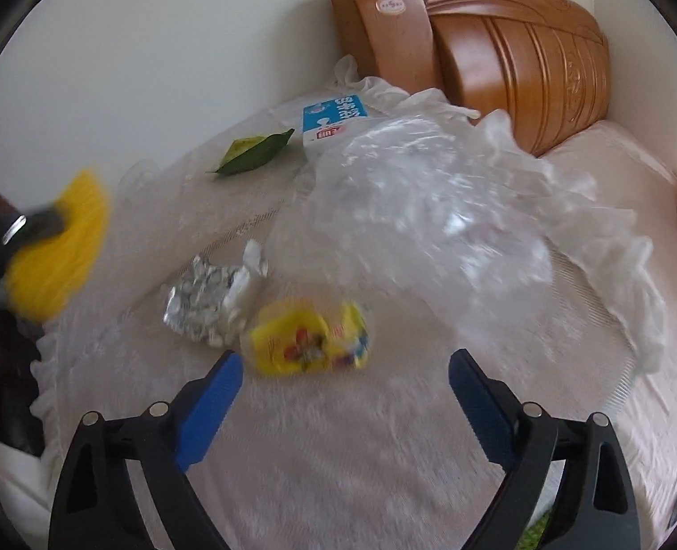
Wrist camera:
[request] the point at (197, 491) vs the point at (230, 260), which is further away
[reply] point at (230, 260)
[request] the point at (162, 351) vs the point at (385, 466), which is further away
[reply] point at (162, 351)
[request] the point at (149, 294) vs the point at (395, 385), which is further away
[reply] point at (149, 294)
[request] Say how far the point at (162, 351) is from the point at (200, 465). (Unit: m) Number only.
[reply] 0.101
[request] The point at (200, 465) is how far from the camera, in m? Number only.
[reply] 0.139
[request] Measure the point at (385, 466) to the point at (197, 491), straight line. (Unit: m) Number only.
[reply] 0.134
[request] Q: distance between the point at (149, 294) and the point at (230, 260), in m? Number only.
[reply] 0.103
